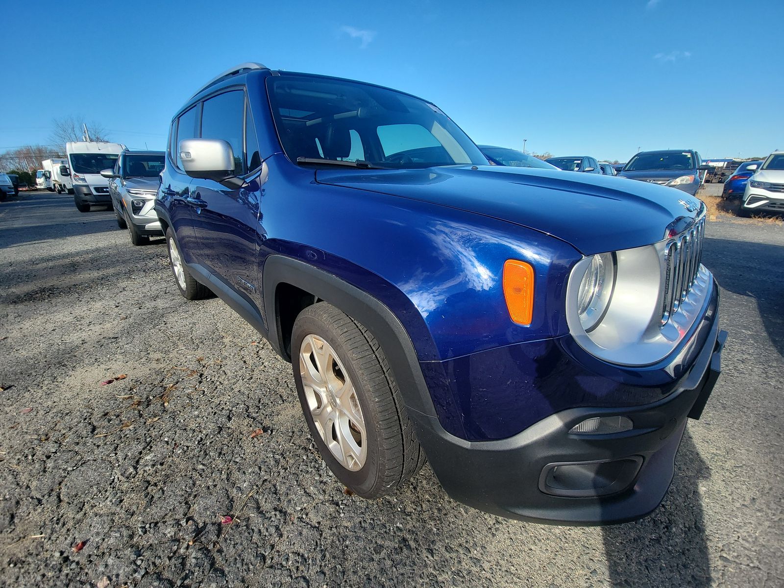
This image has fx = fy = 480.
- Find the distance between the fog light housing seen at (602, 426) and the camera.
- 3.8 ft
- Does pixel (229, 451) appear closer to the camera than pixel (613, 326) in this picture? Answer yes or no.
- no
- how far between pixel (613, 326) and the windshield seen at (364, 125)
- 5.1 ft
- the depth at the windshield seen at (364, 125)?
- 7.5 ft
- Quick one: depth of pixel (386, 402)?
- 4.6 ft
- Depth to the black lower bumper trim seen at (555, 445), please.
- 3.8 ft
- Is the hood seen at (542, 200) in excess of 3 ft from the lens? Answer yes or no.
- yes
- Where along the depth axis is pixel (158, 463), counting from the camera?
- 6.0 ft
